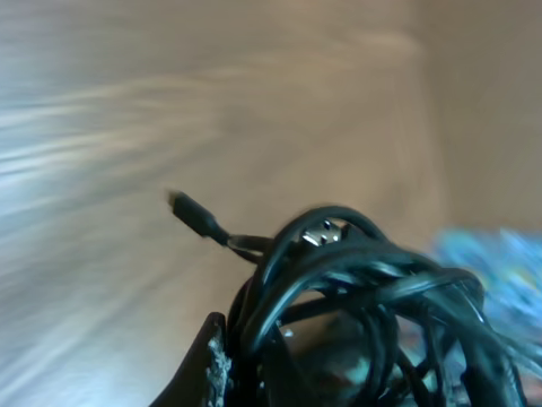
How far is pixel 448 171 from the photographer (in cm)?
76.8

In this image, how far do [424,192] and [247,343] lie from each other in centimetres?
67.7

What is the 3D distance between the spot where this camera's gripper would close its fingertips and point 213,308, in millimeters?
285

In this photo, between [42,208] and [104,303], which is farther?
[104,303]

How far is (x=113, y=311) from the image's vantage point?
29.7cm

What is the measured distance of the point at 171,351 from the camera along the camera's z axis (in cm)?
33.4

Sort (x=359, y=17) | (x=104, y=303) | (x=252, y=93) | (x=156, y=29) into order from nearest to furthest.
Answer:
(x=104, y=303) < (x=156, y=29) < (x=252, y=93) < (x=359, y=17)

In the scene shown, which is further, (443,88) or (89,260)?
(443,88)

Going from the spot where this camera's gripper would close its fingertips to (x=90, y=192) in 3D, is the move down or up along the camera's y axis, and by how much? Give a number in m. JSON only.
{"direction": "up", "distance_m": 0.043}

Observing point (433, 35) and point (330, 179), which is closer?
point (330, 179)

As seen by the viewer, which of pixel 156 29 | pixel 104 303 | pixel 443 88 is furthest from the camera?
pixel 443 88

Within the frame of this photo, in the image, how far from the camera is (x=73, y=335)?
0.28 metres

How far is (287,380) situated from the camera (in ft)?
0.20

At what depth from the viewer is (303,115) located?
46.0 centimetres

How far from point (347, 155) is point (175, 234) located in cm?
28.7

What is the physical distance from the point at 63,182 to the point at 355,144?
0.39 metres

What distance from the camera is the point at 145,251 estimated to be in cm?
31.7

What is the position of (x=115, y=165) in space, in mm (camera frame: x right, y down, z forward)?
(-130, -32, 299)

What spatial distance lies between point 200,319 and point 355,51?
1.394 ft

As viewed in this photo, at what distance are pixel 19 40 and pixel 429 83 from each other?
2.203 ft

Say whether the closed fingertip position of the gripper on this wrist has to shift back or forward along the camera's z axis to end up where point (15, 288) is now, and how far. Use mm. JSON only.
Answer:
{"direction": "forward", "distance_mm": 154}

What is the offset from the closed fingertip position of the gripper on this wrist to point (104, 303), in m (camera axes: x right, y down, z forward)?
(-0.130, 0.048, 0.197)

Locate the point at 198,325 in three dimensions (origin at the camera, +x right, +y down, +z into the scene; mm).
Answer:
(-72, 119, 354)

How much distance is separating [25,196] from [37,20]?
13.0cm

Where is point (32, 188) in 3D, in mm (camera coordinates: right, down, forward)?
(-174, -11, 256)

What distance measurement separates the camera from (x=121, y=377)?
302 mm

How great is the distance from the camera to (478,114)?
726mm
